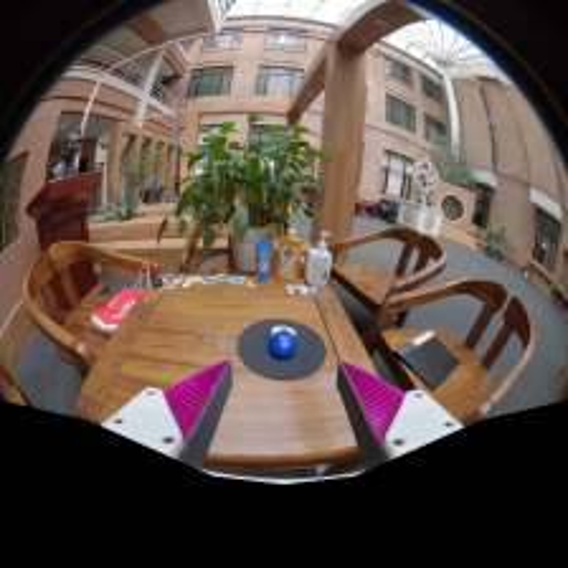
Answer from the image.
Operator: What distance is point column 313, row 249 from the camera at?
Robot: 32.0 in
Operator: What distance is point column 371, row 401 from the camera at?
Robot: 4.0 in
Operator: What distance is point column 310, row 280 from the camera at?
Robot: 32.3 in
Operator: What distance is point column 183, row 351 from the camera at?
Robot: 18.3 in
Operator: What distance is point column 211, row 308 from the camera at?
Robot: 25.1 in
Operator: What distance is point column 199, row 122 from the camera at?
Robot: 142.4 in
